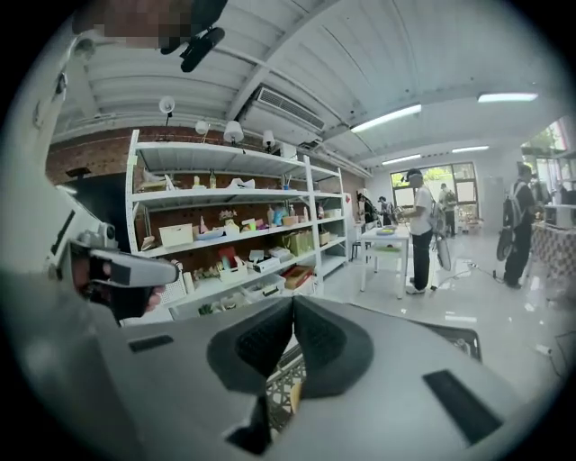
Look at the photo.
Operator: Which of the point at [366, 153] and the point at [346, 248] is at the greater distance from the camera?
(A) the point at [366, 153]
(B) the point at [346, 248]
Robot: A
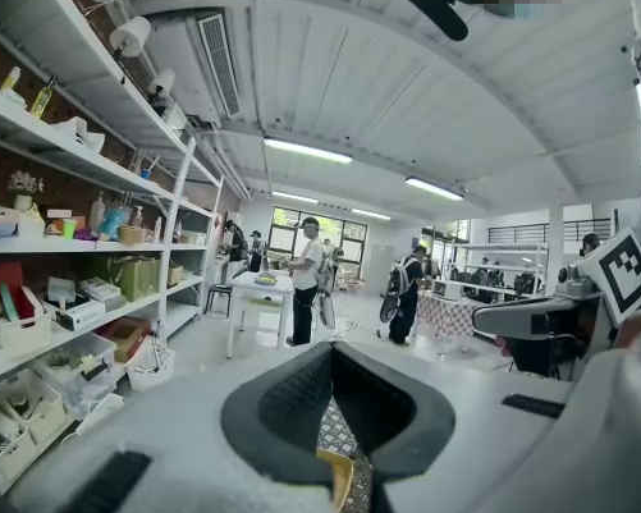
Operator: Which of the point at [412, 243] and the point at [323, 149] is at the greater distance from the camera?
(A) the point at [323, 149]
(B) the point at [412, 243]
Robot: B
